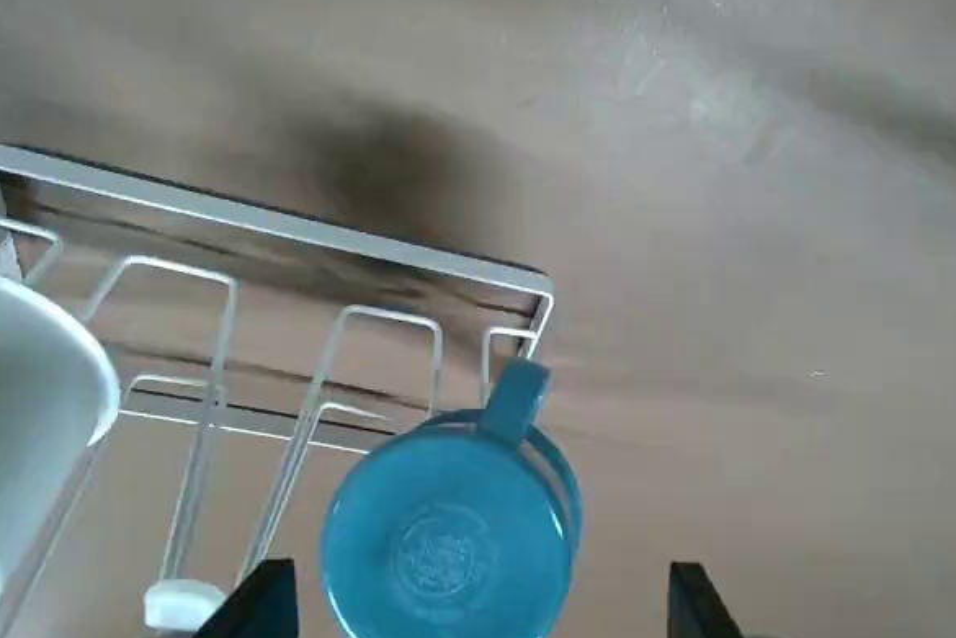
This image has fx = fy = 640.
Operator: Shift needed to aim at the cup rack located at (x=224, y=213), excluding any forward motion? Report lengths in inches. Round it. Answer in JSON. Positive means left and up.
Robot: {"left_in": 4, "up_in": 4}
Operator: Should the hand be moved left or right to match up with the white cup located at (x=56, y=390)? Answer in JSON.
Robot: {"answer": "left"}
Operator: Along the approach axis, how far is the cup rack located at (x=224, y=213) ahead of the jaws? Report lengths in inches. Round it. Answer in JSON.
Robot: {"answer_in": 4}
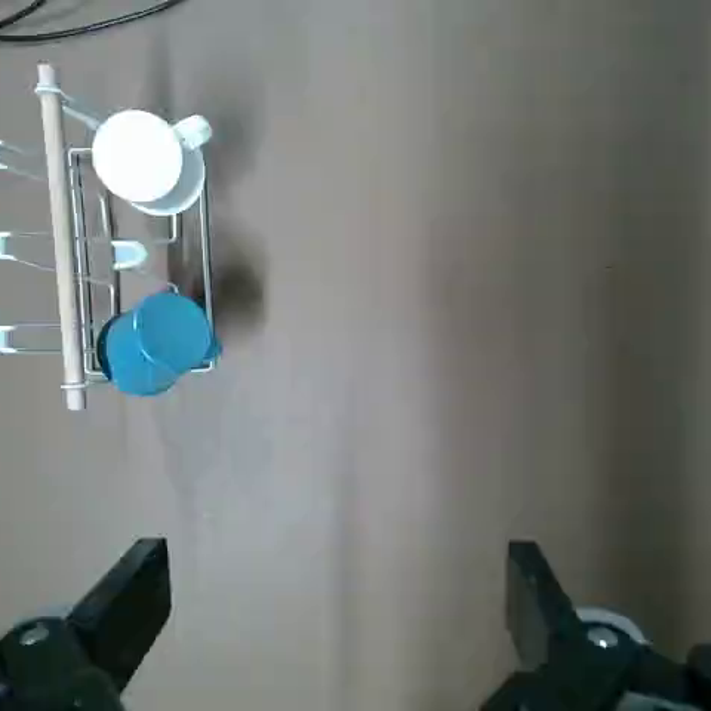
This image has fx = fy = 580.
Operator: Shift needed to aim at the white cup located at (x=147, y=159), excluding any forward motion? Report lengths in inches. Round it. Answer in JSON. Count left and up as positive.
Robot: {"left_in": 6, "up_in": 7}
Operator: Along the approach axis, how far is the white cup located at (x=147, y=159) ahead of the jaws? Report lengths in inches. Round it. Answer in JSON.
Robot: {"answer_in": 11}
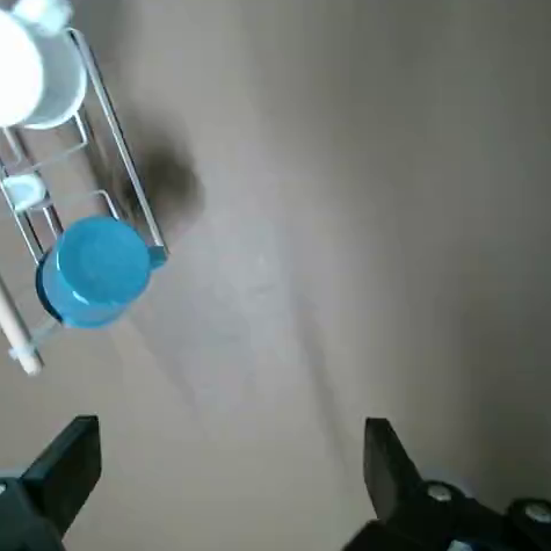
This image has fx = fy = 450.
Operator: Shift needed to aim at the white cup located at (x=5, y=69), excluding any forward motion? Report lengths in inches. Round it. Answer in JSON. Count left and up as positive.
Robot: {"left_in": 5, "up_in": 6}
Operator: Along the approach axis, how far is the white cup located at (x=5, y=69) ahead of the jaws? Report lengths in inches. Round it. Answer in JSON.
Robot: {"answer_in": 5}
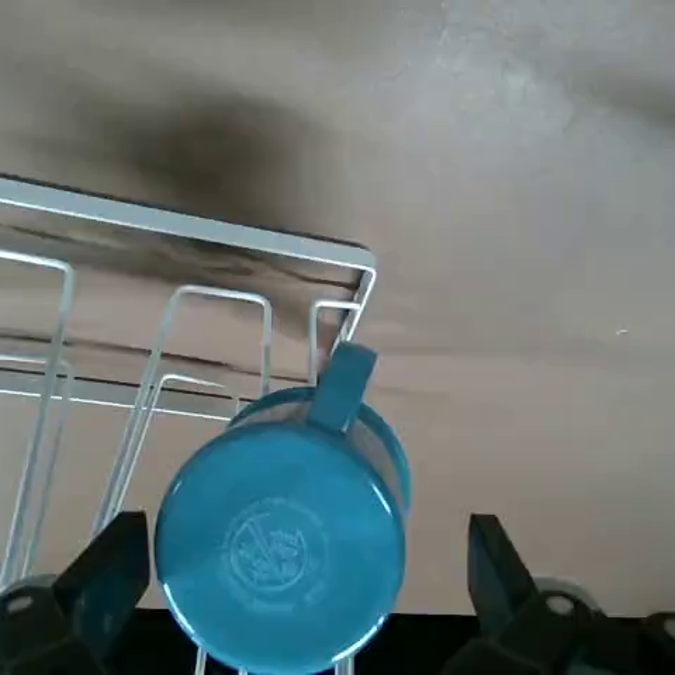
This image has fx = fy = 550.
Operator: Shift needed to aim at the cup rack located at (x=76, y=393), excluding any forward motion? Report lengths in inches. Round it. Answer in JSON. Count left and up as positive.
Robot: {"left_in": 6, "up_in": 0}
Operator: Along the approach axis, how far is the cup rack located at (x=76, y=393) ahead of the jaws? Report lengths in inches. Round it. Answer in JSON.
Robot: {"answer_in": 6}
